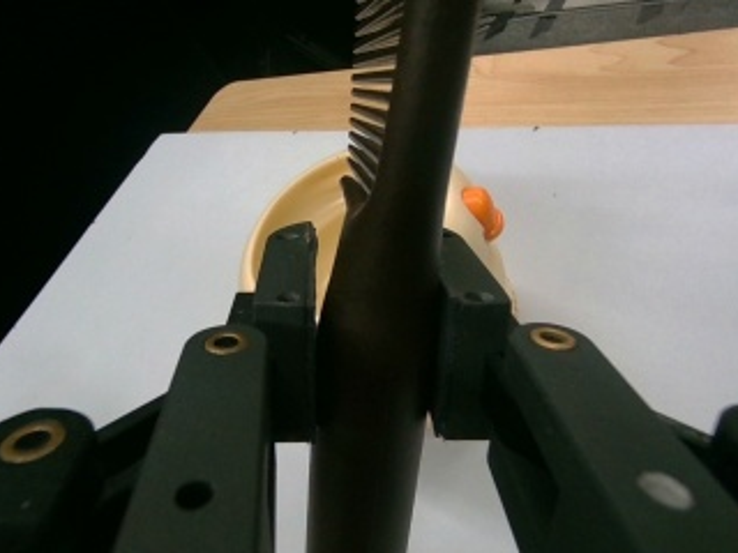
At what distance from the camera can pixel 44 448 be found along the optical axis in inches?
2.26

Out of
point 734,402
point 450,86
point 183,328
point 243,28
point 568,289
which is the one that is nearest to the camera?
point 450,86

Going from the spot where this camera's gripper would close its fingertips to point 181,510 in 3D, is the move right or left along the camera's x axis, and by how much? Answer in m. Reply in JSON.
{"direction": "left", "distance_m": 0.017}

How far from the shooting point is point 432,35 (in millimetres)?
74

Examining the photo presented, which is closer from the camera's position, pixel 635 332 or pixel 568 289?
pixel 635 332

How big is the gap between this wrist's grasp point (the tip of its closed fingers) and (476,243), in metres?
0.080

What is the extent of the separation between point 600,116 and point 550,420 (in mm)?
316

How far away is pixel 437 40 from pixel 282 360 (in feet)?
0.178

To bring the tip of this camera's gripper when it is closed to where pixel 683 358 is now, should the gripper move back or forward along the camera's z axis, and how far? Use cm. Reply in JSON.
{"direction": "forward", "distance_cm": 10.2}

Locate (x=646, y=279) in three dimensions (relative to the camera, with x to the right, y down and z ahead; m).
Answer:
(0.126, 0.002, 0.239)

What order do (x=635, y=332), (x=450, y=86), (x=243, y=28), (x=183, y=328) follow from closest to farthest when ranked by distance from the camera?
1. (x=450, y=86)
2. (x=635, y=332)
3. (x=183, y=328)
4. (x=243, y=28)

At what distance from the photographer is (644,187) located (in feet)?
0.872

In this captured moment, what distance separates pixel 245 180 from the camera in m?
0.414

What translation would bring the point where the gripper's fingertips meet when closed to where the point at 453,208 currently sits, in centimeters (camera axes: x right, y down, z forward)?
(3.1, -3.1, 6.9)

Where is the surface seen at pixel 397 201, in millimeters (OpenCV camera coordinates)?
(4, -12, 79)

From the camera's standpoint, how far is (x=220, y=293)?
350mm

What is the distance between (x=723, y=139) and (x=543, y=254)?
4.03 inches

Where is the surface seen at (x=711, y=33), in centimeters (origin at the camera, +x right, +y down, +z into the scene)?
(21.2, -15.2, 33.1)

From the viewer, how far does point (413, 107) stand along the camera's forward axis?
0.251 ft

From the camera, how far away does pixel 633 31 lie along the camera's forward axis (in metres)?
1.290

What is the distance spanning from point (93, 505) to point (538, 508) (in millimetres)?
58

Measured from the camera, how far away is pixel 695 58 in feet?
1.066

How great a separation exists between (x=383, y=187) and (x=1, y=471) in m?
0.062

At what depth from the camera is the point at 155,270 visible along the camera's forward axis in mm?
397

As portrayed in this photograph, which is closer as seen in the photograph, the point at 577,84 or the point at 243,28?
the point at 577,84

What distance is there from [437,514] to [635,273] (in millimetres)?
142
